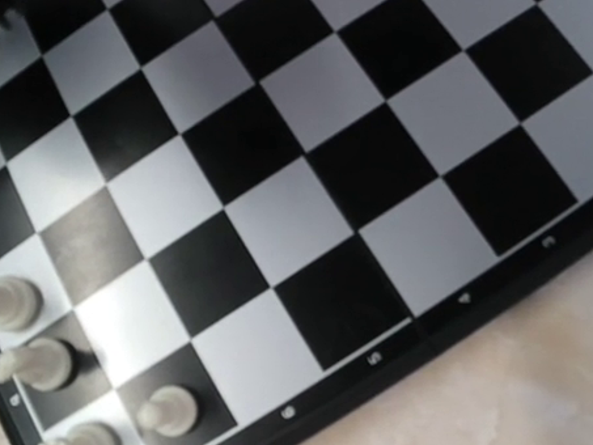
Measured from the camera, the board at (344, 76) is 22.2 centimetres away.
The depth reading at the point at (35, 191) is 23.6 centimetres.
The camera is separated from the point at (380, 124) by 21.7 centimetres.
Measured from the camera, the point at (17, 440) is 22.0 centimetres away.
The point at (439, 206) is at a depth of 20.8 centimetres.
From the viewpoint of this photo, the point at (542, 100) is 20.8 centimetres away.
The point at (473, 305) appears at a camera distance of 20.1 centimetres.
